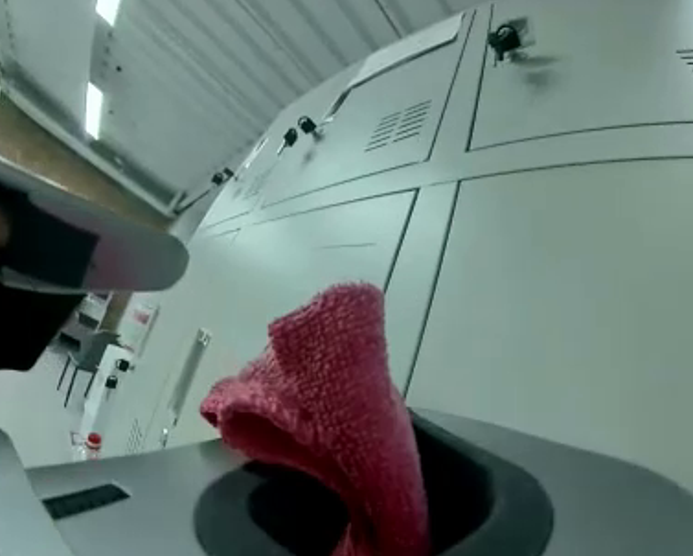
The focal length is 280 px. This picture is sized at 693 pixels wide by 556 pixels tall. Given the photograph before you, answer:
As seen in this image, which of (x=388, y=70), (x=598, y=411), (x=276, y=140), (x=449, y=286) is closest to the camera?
(x=598, y=411)

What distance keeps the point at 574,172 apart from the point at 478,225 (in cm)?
6.2

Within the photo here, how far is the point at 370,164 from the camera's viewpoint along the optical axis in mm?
247

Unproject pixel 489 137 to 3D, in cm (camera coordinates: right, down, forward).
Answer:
(9.9, -10.0, 16.6)

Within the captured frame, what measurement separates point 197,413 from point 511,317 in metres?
0.269

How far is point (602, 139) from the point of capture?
10.8cm

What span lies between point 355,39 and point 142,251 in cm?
183.6

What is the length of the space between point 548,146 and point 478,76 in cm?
14.3

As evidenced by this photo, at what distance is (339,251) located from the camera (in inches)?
8.25

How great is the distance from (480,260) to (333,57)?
191.9 cm

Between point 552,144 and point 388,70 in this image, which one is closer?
point 552,144

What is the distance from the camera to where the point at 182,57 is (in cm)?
172.0

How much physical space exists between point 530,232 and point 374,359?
10.5cm

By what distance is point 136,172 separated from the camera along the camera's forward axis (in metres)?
3.412

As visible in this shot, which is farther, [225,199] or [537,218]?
[225,199]

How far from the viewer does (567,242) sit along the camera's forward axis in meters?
0.103

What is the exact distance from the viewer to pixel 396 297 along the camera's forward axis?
0.503ft

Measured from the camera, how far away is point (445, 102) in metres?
0.225

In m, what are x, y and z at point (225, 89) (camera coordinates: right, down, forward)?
(-1.030, -1.522, 1.959)

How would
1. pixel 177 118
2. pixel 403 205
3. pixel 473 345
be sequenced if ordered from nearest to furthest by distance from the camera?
pixel 473 345 < pixel 403 205 < pixel 177 118

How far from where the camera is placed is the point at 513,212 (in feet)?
0.421

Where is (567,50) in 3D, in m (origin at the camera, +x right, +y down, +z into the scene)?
(0.187, -0.203, 0.155)

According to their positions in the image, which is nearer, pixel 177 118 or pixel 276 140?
pixel 276 140
